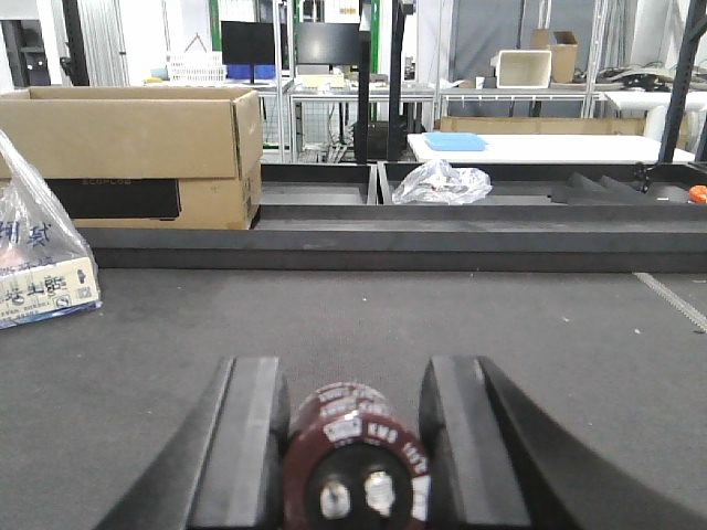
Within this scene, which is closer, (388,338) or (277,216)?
(388,338)

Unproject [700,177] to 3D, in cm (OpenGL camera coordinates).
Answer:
(104.1, 20.7, -165.1)

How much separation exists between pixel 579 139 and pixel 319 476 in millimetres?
2271

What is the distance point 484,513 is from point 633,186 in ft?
6.05

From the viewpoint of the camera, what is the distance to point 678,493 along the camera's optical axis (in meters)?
0.49

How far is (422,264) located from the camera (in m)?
0.92

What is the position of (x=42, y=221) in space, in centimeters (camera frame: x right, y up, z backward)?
(-44.1, 3.5, -78.3)

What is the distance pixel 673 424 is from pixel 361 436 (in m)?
0.61

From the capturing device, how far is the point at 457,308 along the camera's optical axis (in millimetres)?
808

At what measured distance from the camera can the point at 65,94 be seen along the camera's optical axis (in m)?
1.03

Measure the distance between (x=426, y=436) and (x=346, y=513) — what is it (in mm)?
22

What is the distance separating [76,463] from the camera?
0.52 m

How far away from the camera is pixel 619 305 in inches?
32.18

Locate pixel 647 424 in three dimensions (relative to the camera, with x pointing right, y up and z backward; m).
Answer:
(0.309, -0.188, -0.578)

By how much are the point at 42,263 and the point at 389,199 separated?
0.84m

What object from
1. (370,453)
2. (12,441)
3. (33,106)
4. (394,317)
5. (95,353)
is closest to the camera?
(370,453)

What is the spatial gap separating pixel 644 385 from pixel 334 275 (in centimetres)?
47.3

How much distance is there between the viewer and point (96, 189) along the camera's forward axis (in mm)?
913

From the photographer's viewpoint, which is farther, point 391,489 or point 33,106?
point 33,106

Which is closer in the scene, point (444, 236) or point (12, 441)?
point (12, 441)

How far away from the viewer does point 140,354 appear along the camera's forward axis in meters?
0.70

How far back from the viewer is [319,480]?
87 millimetres

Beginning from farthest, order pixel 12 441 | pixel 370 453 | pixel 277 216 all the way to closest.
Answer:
1. pixel 277 216
2. pixel 12 441
3. pixel 370 453
